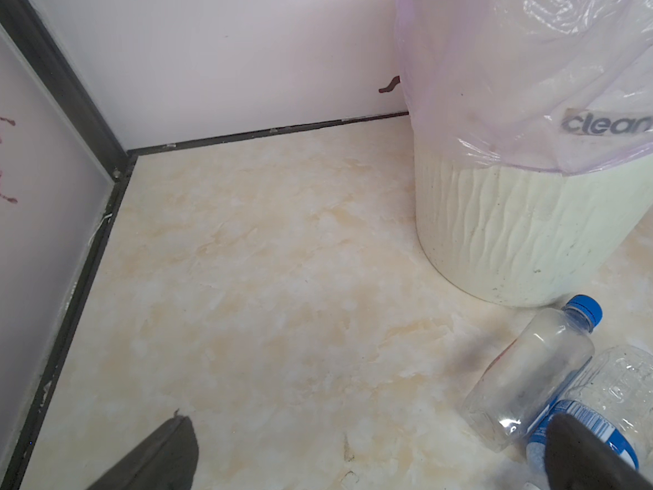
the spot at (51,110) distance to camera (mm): 554
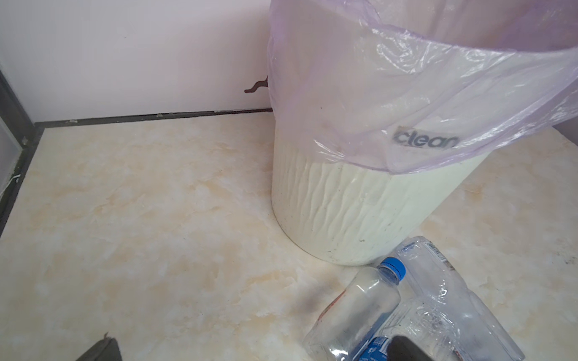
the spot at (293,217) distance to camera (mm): 393
